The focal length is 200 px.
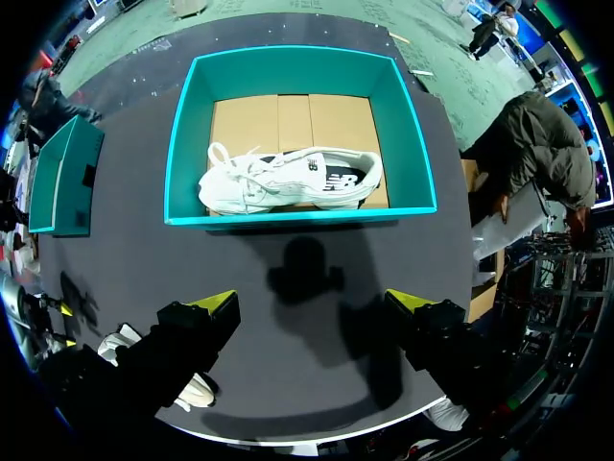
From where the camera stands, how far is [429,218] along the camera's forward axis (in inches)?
15.81

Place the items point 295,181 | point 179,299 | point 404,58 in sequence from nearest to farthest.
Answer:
point 295,181
point 179,299
point 404,58

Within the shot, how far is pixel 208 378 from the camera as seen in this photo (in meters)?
0.308

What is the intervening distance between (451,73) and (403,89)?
2.448 metres

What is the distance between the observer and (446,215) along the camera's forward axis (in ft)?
1.345

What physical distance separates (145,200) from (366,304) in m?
0.514

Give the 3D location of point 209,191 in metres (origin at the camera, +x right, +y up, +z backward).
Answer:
(-0.156, 0.045, -0.282)

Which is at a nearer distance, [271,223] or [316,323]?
[271,223]

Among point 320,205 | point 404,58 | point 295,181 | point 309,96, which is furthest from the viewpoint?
point 404,58

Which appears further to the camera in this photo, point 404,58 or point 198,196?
point 404,58

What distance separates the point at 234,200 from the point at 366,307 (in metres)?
0.310

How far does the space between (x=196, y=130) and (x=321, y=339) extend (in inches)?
17.73

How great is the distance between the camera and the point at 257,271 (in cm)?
34.9

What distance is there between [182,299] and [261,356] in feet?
0.636

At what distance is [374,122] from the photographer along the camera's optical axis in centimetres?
39.8

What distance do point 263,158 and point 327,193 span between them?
111mm

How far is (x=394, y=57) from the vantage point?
1.373 m

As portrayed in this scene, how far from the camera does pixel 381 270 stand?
1.235 feet

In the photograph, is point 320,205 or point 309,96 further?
point 309,96

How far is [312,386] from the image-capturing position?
33.6 cm

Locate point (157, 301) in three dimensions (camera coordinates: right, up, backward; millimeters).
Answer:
(-323, -168, -314)

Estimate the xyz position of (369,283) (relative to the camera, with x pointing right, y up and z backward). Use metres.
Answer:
(0.113, -0.121, -0.371)

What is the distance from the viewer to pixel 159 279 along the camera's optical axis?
320 mm
